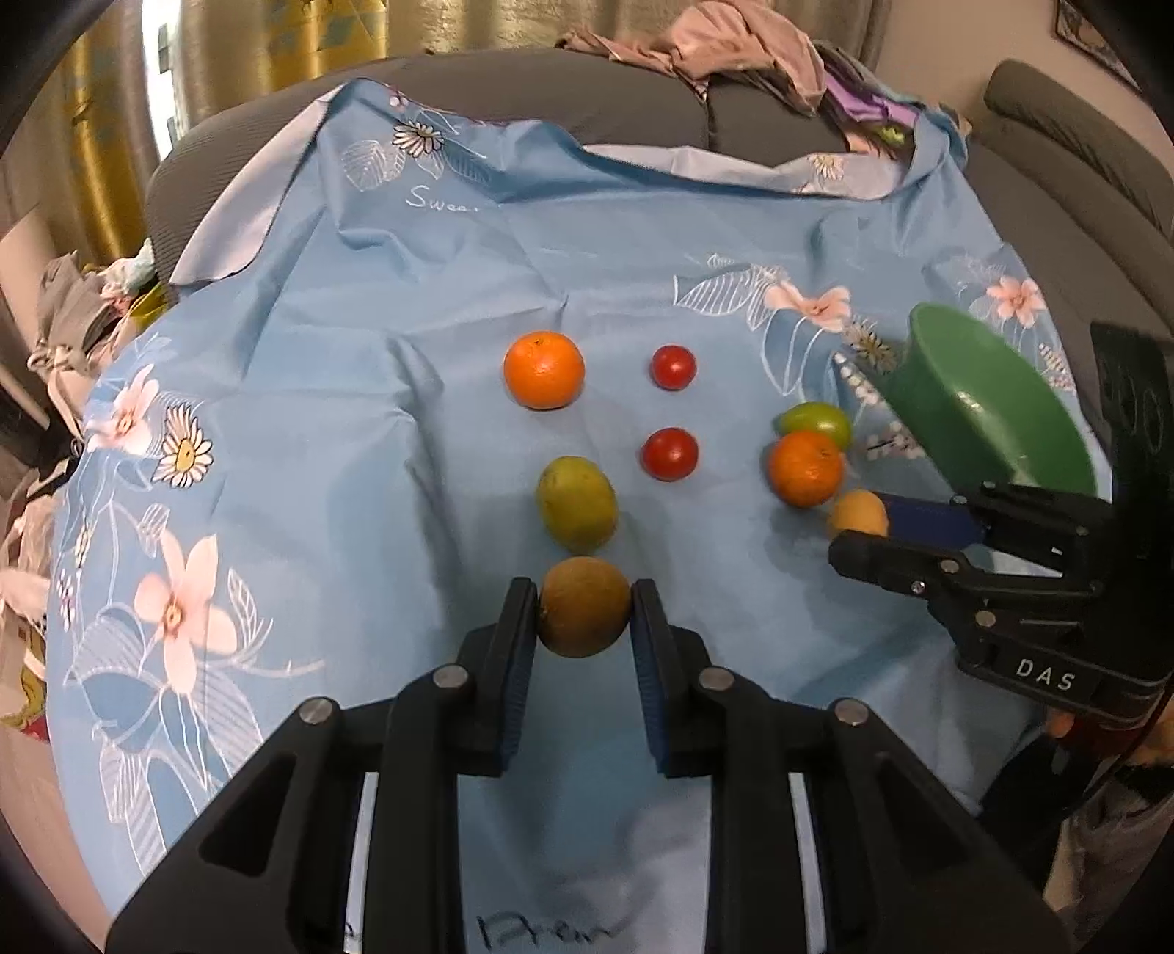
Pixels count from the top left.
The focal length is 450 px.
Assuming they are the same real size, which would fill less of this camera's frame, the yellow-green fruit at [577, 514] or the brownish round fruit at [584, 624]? The yellow-green fruit
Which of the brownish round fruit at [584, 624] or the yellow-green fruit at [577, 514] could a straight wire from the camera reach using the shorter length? The brownish round fruit
